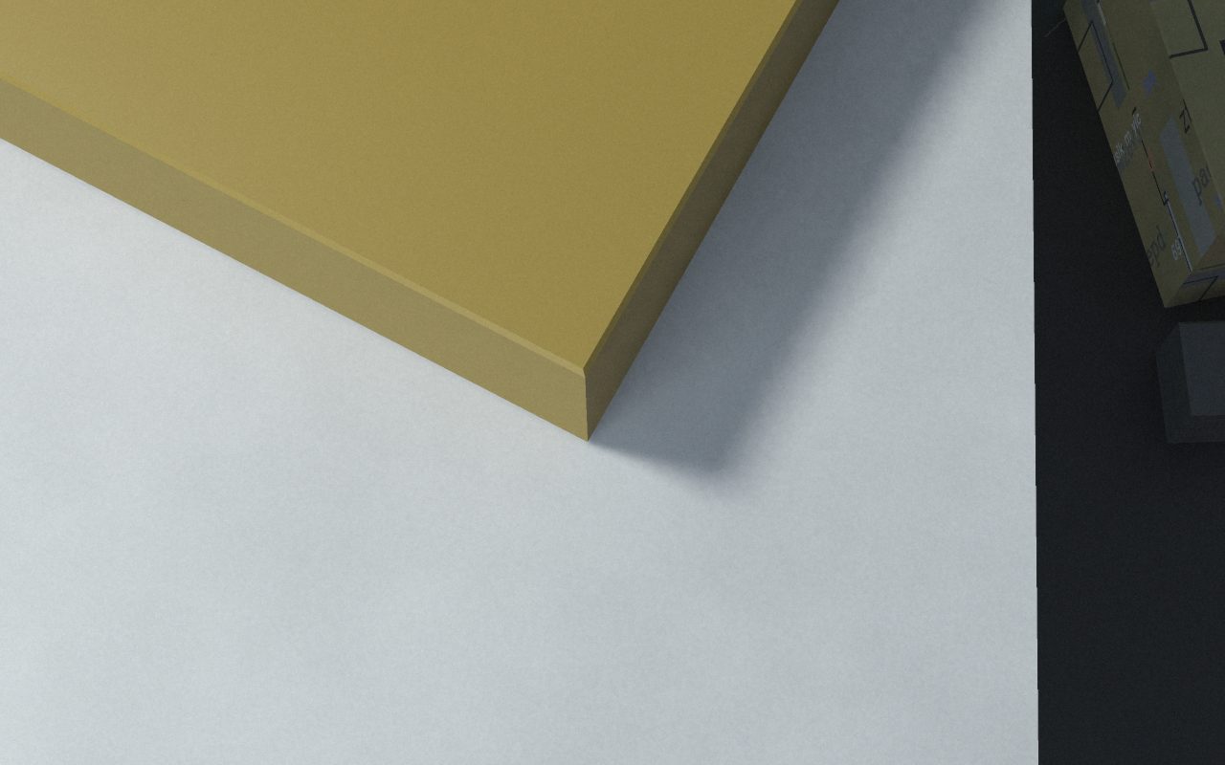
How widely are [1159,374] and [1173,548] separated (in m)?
0.065

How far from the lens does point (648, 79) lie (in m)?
0.301

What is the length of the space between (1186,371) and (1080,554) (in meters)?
0.075

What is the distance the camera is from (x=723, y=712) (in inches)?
11.94

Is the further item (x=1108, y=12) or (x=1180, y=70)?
(x=1108, y=12)

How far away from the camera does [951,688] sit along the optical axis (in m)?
0.304

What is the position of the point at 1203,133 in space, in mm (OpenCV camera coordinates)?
(200, -84, 679)

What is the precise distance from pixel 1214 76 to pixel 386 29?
1.491 feet

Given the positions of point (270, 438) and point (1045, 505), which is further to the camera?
point (1045, 505)

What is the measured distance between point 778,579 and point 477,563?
47mm

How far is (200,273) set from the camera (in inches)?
12.85

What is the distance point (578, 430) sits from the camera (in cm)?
31.3

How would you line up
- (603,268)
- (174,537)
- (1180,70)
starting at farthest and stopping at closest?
1. (1180,70)
2. (174,537)
3. (603,268)

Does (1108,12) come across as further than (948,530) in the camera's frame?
Yes

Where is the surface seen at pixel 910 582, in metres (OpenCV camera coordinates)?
(0.046, 0.031, 0.310)

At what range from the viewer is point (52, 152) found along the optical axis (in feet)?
1.065

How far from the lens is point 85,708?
11.95 inches

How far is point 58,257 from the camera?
1.074 ft

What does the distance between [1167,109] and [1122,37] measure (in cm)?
4.2

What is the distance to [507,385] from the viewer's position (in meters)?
0.311

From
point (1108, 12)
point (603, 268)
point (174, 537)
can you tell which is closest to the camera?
point (603, 268)

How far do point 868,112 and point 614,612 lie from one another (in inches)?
3.75

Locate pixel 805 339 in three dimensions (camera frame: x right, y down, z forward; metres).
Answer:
(0.031, -0.007, 0.323)
